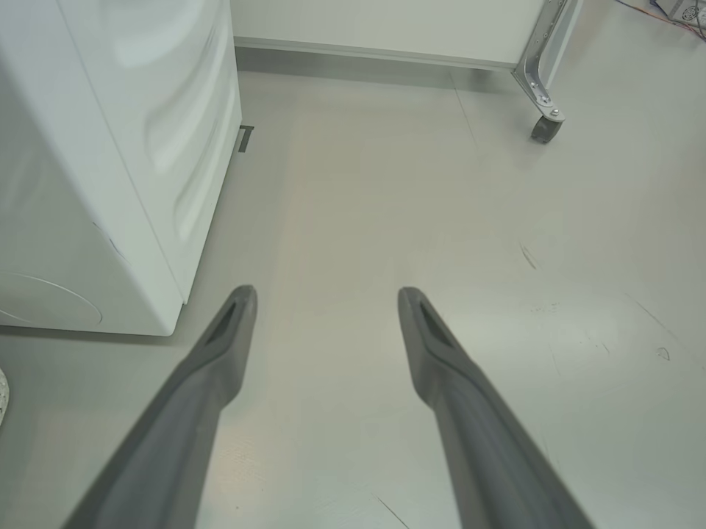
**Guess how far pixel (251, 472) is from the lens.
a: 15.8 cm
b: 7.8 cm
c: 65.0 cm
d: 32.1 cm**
d

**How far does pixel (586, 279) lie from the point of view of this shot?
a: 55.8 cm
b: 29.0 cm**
a

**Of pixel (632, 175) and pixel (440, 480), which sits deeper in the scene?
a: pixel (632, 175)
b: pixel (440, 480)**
a

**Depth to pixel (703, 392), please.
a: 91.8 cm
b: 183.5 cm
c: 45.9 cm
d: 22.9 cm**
c

